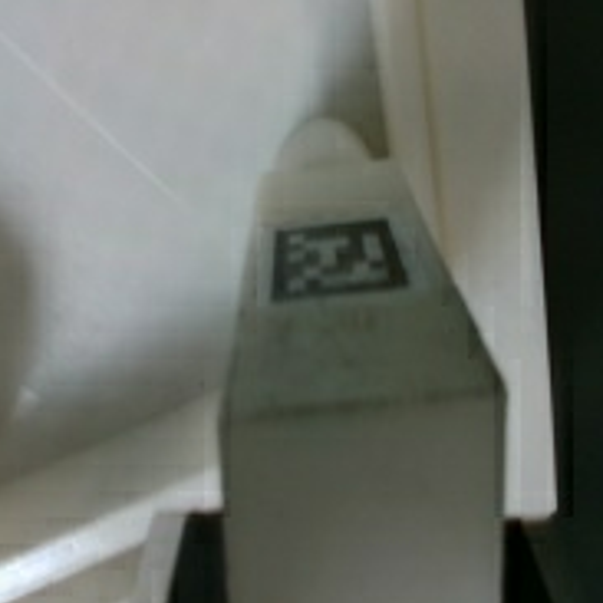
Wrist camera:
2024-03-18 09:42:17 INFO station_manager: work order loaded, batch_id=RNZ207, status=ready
Depth estimate for the point at (591, 192), please. (Unit: mm) A rough figure will do. Answer: 143 mm
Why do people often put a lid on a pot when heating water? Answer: A lid traps heat and steam, so the water boils sooner and uses less energy.
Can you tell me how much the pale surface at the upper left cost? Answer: I can't tell its price from what I see.
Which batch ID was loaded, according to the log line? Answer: RNZ207
What's the distance to the point at (528, 317) from the camera position in mm? A rough figure will do. Answer: 120 mm
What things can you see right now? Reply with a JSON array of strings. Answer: ["tapered grey gripper part", "printed marker", "pale smooth surface", "off-white edges", "dark area"]
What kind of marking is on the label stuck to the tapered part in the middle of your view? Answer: A black-and-white square-code pattern
Can you tell how far the panel located at (107, 143) is from the camera in mm? A rough figure will do. Answer: 136 mm
